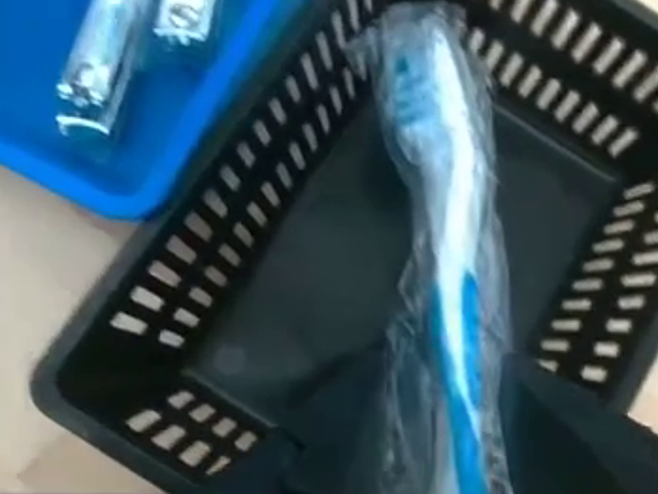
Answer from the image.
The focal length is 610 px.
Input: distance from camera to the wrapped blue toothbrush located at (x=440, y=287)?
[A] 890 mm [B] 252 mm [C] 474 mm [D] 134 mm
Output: [D] 134 mm
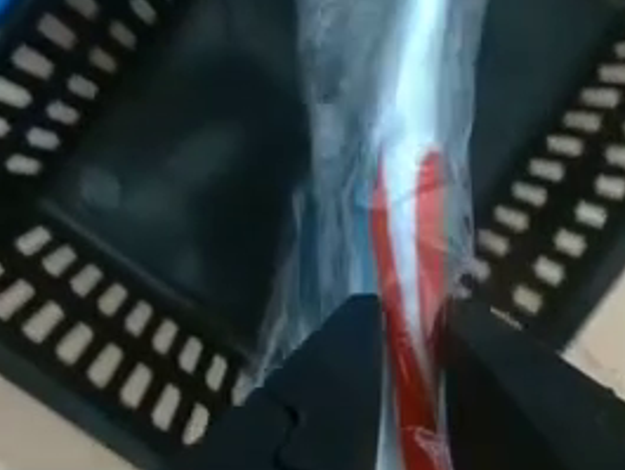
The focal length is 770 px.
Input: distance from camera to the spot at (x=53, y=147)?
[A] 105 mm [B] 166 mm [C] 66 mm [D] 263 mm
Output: [B] 166 mm
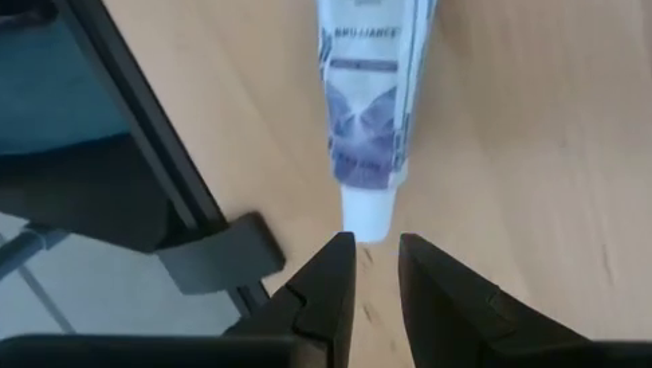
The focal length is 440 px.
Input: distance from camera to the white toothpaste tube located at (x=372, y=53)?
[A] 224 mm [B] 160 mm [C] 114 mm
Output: [C] 114 mm
